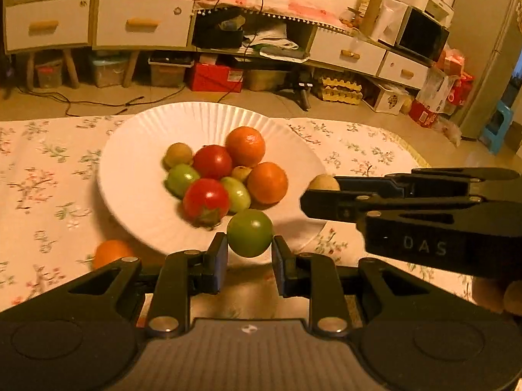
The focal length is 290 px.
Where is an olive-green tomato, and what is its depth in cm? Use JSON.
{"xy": [179, 178], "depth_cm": 24.3}
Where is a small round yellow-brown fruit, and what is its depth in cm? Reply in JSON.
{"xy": [179, 152], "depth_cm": 25.8}
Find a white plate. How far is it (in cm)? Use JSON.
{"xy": [130, 173], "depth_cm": 23.3}
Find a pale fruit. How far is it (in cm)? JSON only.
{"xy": [322, 182], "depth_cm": 18.3}
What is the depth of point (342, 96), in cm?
144.1
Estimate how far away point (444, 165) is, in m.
1.31
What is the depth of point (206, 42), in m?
1.03
